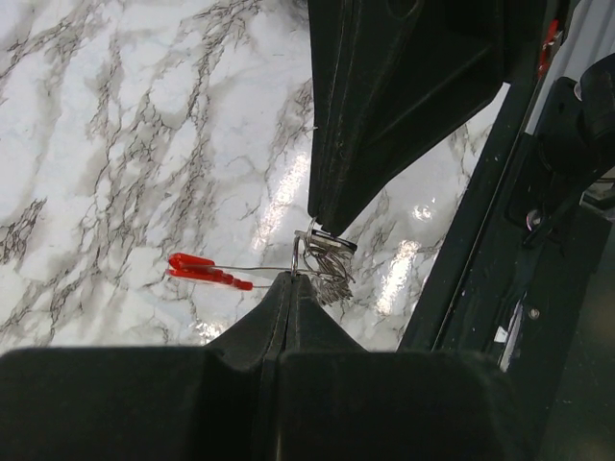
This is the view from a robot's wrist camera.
(1) Which is farther out, pixel (7,282) or pixel (405,146)?
1. pixel (7,282)
2. pixel (405,146)
Solution: 1.
(2) Quick one: depth of pixel (425,320)?
1. 141.5 centimetres
2. 73.1 centimetres
3. 37.8 centimetres
Solution: 3.
(3) Judging from the image, how far is pixel (28,121) from pixel (449,54)?
1. 43.3 centimetres
2. 84.5 centimetres
Solution: 1.
